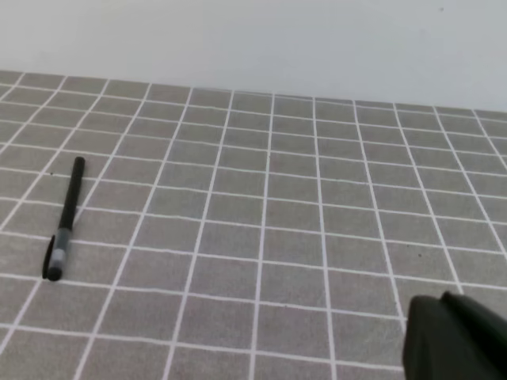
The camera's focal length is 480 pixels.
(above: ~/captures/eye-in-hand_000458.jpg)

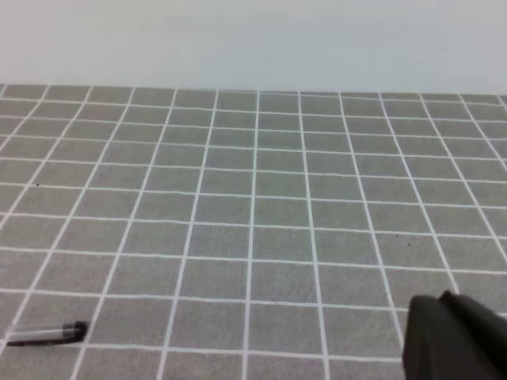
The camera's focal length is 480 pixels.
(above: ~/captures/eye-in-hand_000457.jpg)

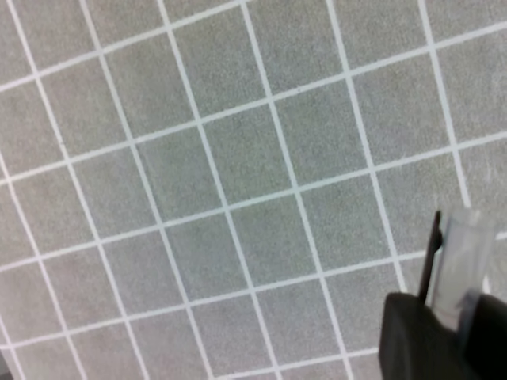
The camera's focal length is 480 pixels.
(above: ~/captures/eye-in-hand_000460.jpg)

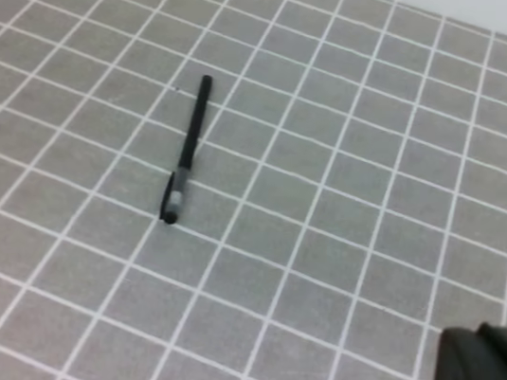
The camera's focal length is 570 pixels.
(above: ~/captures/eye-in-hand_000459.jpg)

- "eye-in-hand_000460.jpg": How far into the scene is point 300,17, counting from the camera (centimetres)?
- approx. 23.3 centimeters
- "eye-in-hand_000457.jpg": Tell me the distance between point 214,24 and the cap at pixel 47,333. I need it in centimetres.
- approx. 36.6 centimeters
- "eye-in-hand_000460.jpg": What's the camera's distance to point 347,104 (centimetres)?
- approx. 23.9 centimeters
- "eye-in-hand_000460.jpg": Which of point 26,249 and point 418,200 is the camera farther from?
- point 26,249
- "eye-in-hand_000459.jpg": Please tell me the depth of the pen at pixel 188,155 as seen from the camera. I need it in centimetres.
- approx. 41.9 centimeters
